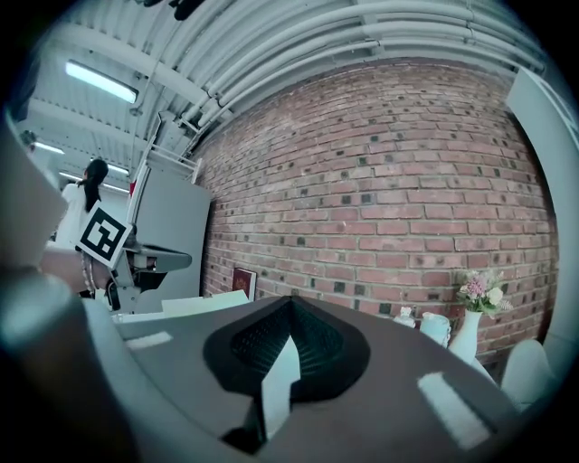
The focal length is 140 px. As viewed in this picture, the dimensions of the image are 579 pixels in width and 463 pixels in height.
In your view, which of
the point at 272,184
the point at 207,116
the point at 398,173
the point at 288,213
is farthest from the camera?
the point at 207,116

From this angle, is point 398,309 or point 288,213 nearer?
point 398,309

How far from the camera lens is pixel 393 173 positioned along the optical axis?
1.463 feet

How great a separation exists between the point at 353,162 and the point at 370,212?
0.795 ft

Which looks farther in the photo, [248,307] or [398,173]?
[398,173]

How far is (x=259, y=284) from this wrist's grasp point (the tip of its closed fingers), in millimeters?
653

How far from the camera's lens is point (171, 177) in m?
0.707

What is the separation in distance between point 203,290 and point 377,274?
4.100 ft

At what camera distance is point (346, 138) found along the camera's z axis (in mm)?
569

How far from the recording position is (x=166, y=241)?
2.305ft

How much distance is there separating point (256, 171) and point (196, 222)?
58.0 centimetres

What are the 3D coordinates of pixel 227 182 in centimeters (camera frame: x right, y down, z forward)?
(-52.3, -38.3, 102.8)

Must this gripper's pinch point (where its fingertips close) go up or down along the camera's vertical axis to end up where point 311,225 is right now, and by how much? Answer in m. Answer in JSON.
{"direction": "up", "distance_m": 0.068}

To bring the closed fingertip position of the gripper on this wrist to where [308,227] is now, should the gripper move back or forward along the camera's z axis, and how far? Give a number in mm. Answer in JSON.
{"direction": "forward", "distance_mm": 493}

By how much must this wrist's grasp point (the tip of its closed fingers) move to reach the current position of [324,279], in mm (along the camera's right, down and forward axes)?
(141, 154, 420)

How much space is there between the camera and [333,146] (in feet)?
1.961

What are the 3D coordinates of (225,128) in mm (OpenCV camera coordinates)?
(-800, -1222, 1353)

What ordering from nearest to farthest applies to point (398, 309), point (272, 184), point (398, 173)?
point (398, 309) < point (398, 173) < point (272, 184)

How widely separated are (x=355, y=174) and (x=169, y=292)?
1.298 metres

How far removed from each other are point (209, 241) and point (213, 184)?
55.5cm

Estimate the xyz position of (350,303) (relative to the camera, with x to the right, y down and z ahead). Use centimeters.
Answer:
(22.4, 28.2, 45.7)

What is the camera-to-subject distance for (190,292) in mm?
831

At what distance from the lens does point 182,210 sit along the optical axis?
0.799m

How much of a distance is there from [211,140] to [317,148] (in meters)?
1.734

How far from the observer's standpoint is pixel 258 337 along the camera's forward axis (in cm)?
6.1

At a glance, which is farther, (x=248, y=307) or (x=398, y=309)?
(x=398, y=309)

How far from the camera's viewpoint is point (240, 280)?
2.284 ft
